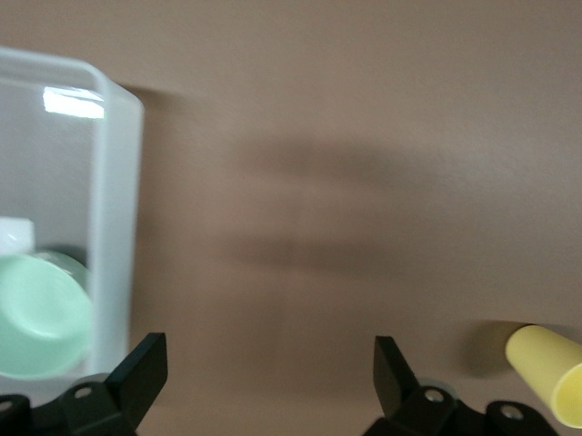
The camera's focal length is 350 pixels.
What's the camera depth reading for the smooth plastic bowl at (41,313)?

34.8cm

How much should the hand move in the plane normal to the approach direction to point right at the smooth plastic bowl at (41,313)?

24.2cm left and 4.6cm down

